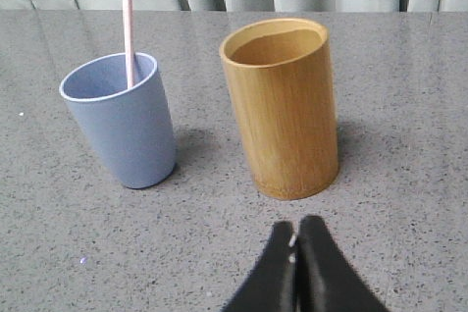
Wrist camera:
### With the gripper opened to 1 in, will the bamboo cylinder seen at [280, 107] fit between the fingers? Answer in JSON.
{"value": false}

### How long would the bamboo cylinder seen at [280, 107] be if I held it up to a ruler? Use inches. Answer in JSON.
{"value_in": 5.8}

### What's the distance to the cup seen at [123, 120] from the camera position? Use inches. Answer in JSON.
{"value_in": 15.0}

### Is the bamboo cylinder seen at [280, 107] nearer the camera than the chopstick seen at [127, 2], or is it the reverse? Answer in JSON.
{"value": "bamboo cylinder"}

